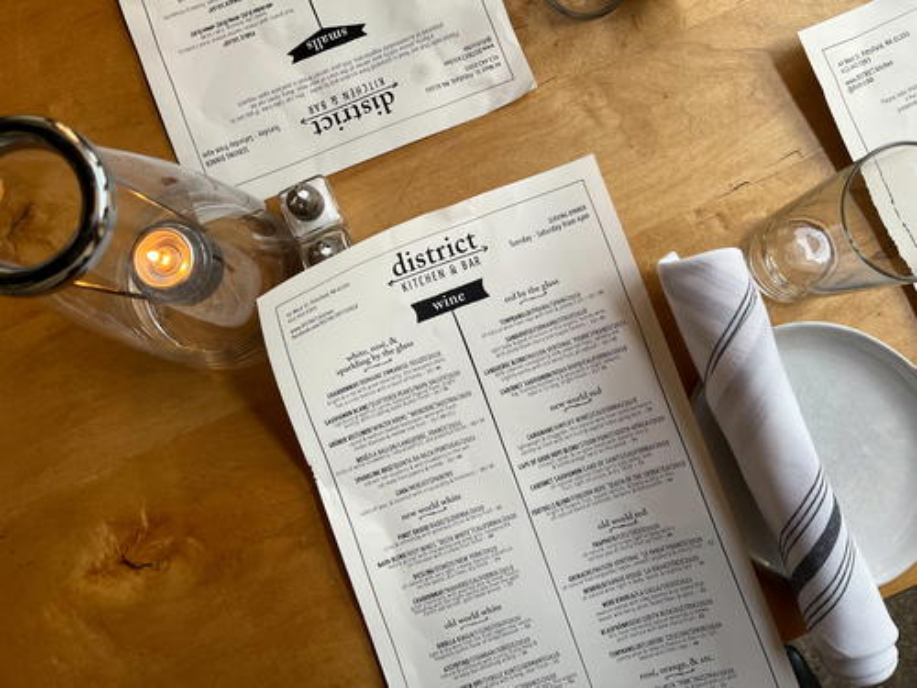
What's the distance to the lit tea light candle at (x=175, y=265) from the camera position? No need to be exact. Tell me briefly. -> Approximately 61 cm.
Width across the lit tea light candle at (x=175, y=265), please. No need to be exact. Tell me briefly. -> I'd say 4 cm.
